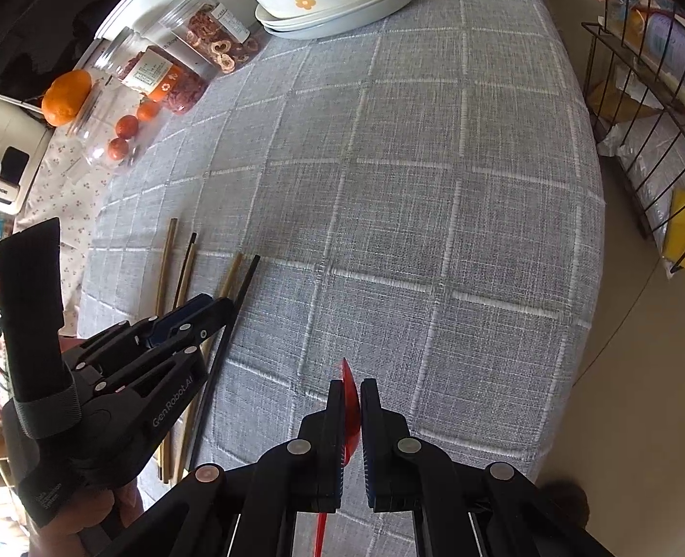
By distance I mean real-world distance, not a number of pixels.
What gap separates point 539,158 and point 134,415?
0.229 m

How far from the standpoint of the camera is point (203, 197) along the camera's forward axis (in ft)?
0.767

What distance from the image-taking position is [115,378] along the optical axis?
0.343 feet

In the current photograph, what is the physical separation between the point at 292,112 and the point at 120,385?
218 millimetres

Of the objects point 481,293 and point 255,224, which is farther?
point 255,224

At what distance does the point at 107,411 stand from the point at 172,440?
0.566 feet

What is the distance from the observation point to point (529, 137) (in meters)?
0.135

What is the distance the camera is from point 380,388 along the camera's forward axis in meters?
0.148

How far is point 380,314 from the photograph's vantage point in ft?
0.512

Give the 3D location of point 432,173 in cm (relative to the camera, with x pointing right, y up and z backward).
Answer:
(5.0, 6.1, -15.7)

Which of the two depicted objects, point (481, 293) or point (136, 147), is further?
point (136, 147)

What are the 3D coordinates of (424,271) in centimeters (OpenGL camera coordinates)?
(4.2, 0.4, -15.0)

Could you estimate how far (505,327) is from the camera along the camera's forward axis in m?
0.128

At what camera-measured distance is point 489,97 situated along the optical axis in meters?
0.147

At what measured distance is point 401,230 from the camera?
159 mm

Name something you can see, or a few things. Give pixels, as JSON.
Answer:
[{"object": "red plastic spoon", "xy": [350, 403]}]

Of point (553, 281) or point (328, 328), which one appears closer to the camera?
point (553, 281)

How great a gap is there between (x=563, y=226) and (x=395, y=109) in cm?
12.6
